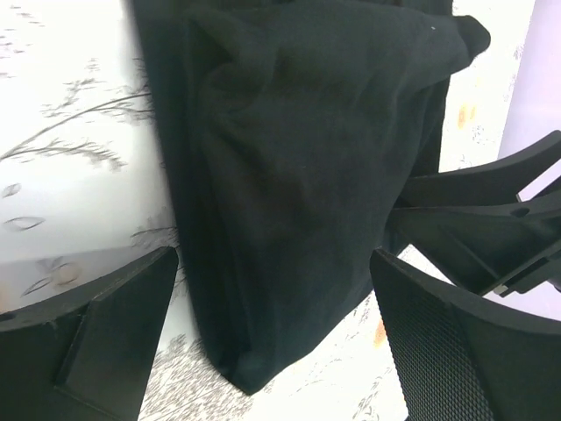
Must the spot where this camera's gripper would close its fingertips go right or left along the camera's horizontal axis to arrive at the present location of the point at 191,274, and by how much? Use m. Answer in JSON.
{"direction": "left", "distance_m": 0.036}

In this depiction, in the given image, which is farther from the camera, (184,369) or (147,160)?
(184,369)

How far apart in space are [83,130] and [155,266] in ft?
0.174

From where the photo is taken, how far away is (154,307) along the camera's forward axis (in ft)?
0.409

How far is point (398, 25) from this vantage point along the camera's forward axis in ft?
0.560

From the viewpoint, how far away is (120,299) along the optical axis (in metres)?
0.097

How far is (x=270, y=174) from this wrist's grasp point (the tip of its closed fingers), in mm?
35

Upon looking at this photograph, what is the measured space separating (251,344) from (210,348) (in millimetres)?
23

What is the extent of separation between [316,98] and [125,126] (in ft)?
0.269

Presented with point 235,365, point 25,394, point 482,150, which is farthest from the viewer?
point 482,150

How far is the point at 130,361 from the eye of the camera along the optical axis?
0.104m

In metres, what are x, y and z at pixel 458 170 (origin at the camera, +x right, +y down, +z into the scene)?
(0.145, -0.034, 0.268)

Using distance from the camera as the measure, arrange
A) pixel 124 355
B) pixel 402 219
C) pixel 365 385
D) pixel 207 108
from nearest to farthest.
pixel 124 355
pixel 207 108
pixel 402 219
pixel 365 385

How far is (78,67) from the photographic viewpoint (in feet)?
0.361

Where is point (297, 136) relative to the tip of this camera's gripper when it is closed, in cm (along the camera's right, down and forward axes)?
(1.2, -5.2, 0.4)

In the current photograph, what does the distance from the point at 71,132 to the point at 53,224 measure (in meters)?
0.032

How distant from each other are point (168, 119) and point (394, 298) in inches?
4.17

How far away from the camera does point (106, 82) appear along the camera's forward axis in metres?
0.117

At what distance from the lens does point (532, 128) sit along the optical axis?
1.889 ft

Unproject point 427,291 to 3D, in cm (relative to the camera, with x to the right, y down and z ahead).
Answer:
(4.2, 2.1, 9.4)

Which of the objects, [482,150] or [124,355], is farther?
[482,150]

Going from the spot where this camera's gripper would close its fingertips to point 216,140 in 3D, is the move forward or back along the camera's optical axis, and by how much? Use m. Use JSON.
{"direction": "back", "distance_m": 0.023}

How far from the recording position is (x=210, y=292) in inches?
6.43

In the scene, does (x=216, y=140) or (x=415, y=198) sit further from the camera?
(x=415, y=198)

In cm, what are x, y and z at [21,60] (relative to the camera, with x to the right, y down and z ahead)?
(-7.4, -4.5, 10.0)

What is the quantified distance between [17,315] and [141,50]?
3.75 inches

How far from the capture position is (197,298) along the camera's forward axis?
163 mm
